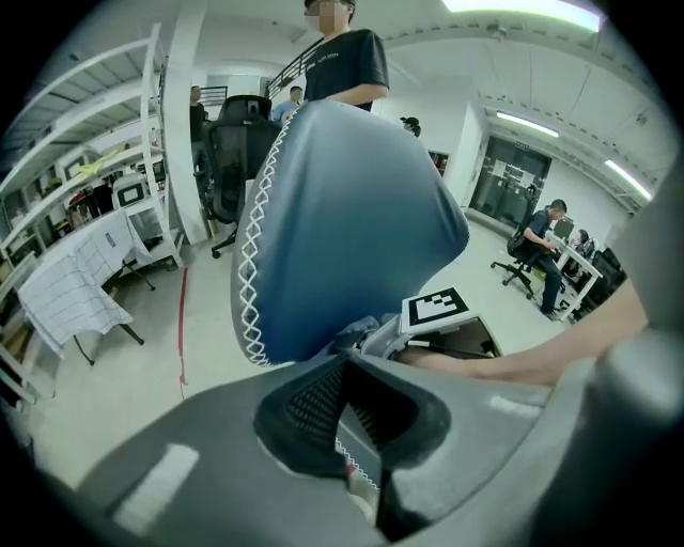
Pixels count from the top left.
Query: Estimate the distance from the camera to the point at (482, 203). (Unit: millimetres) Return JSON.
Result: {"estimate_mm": 3508}
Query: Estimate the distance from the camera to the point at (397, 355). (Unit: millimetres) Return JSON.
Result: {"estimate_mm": 120}
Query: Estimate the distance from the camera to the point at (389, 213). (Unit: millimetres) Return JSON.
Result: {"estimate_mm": 214}
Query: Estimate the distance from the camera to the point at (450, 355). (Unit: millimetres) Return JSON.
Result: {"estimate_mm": 113}
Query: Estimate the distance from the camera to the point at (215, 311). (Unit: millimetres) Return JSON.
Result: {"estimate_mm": 824}
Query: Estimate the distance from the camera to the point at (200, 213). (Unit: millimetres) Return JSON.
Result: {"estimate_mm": 1272}
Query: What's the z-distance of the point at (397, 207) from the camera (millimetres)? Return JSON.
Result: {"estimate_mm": 220}
